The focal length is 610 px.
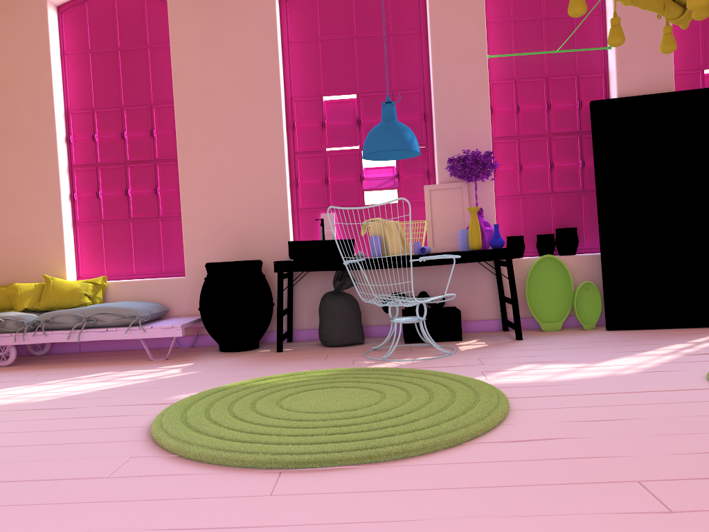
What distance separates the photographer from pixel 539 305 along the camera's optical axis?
600 centimetres

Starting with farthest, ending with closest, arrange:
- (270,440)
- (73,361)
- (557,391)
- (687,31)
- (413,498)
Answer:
(687,31) → (73,361) → (557,391) → (270,440) → (413,498)

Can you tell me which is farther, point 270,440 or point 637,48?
point 637,48

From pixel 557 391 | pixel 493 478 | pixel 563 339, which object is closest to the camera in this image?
pixel 493 478

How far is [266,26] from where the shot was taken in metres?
6.10

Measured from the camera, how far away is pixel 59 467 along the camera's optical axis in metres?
2.64

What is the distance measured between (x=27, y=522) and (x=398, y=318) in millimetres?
3385

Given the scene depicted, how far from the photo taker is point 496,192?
6.25m

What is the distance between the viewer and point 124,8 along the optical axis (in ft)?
20.9

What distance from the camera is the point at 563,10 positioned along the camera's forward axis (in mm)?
6175

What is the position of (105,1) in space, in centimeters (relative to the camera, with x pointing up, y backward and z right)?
(283, -639, -259)

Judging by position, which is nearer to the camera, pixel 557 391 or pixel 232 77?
pixel 557 391

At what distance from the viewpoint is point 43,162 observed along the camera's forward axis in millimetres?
6254

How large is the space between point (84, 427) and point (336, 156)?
12.6ft

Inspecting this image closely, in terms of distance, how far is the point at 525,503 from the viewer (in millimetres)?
2008

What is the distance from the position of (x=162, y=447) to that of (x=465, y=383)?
173cm

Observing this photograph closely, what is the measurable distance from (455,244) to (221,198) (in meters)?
2.38

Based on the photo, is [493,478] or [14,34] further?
[14,34]

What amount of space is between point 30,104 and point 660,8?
18.8 ft

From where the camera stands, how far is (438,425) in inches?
110

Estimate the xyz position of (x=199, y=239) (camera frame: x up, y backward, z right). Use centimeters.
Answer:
(34, -621, -157)

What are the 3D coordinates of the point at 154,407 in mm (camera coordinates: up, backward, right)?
(-804, -3670, -1198)

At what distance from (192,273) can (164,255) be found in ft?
1.51
